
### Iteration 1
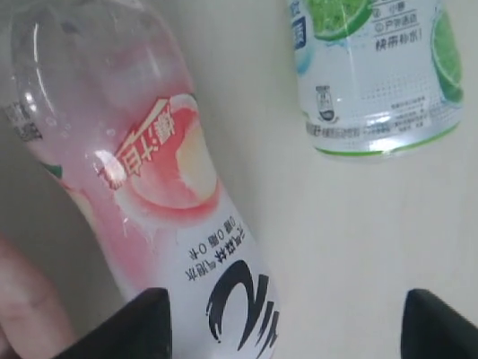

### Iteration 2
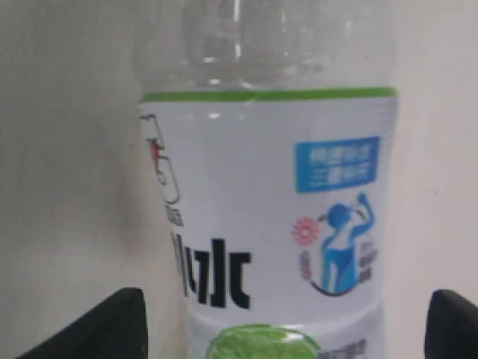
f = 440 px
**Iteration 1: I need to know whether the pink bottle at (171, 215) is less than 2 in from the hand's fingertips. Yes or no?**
No.

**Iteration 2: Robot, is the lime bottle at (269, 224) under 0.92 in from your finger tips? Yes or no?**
No.

